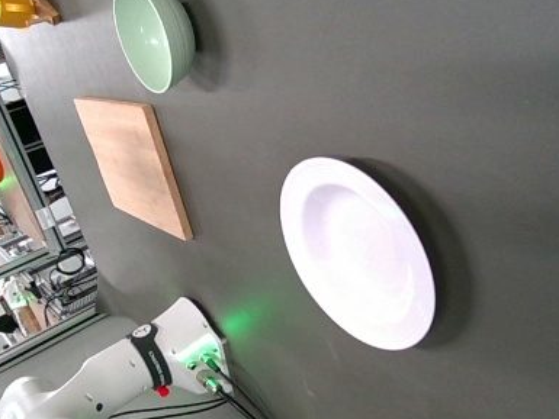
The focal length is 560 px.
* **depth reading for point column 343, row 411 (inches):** 31.6
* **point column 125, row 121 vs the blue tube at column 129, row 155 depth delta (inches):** Not visible
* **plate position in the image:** column 357, row 251
